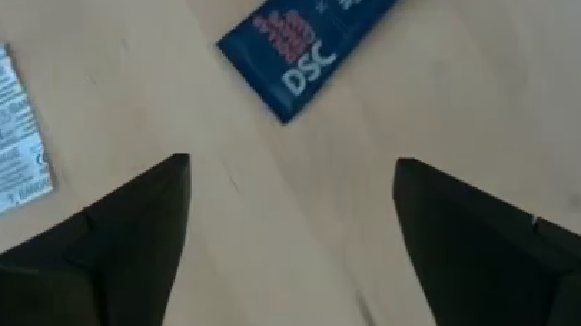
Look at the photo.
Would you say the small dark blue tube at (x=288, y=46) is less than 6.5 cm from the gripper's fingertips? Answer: no
